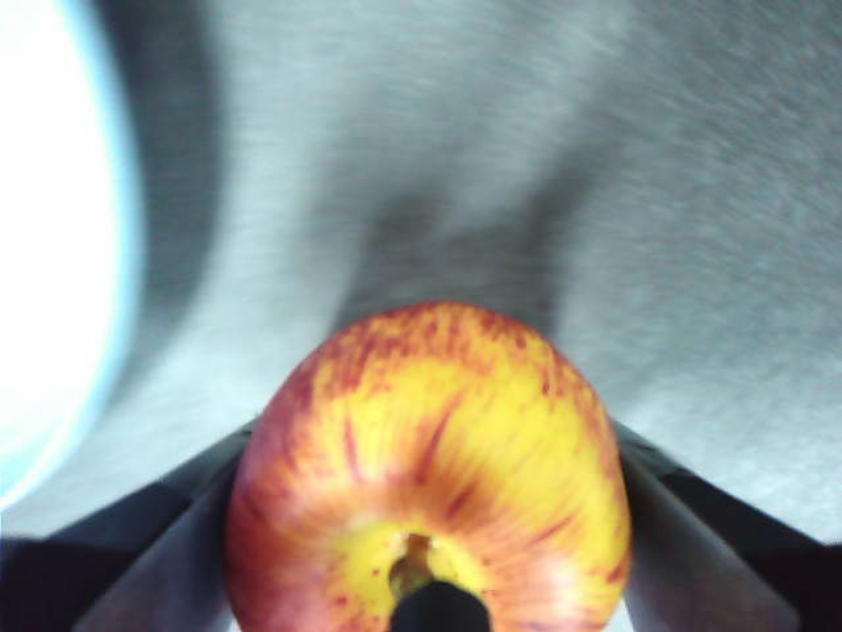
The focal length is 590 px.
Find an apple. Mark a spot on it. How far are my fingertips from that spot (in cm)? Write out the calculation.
Where the fingertips would meet: pixel (430, 428), depth ~ 13.4 cm
Apple: pixel (437, 447), depth ~ 8.2 cm
Ahead = object depth - fingertip depth = 8.2 - 13.4 = -5.2 cm
Right of the fingertips ~ 0.1 cm
Down from the fingertips ~ -0.8 cm
Straight-line distance = sqrt(ahead**2 + right**2 + down**2) = sqrt((-5.2)**2 + 0.1**2 + (-0.8)**2) = 5.3 cm
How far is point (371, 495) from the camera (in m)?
0.082
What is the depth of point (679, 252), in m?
0.139
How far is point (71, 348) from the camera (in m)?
0.143
